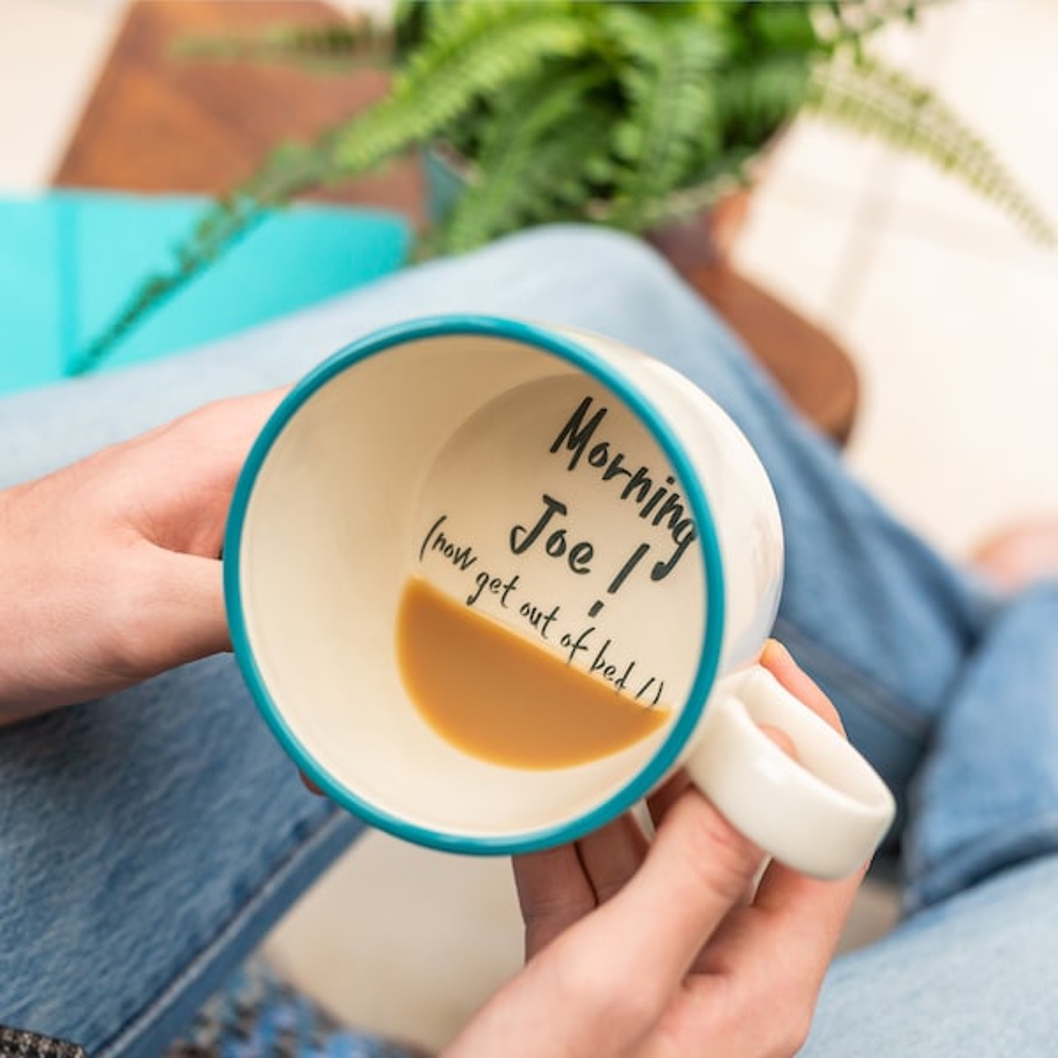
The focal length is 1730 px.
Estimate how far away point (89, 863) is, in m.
0.39
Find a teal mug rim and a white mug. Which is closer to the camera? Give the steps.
Teal mug rim: pixel (706, 547), depth ≈ 27.8 cm
White mug: pixel (536, 559), depth ≈ 33.2 cm
Depths: 27.8 < 33.2
Closer to the camera: teal mug rim
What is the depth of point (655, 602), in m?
0.32
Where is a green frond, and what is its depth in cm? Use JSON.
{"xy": [210, 242], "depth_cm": 55.2}
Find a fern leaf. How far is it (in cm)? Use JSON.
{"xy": [923, 134], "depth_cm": 55.8}
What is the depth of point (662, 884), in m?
0.29
